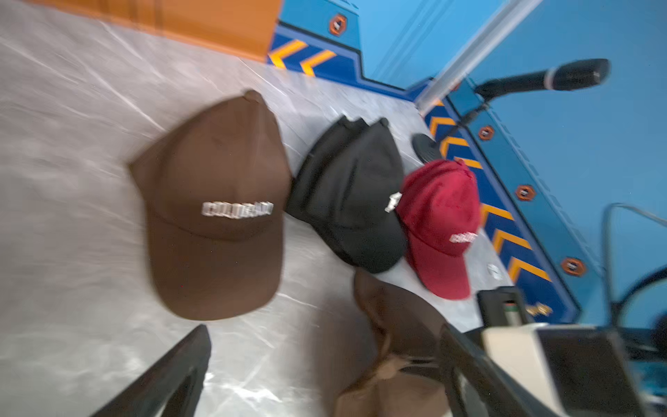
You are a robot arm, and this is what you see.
Numbering the items starting from the image's left edge, which gets number 1, the brown COLORADO baseball cap seen at (212, 177) or the red COLORADO cap seen at (438, 206)? the brown COLORADO baseball cap
If the red COLORADO cap seen at (438, 206) is nudged a bit to the right in the camera view, does the horizontal gap between it and the brown COLORADO baseball cap seen at (212, 177) shrink? no
Would the red COLORADO cap seen at (438, 206) need a longer hook than the brown COLORADO baseball cap seen at (212, 177) to pull it in to the camera? yes
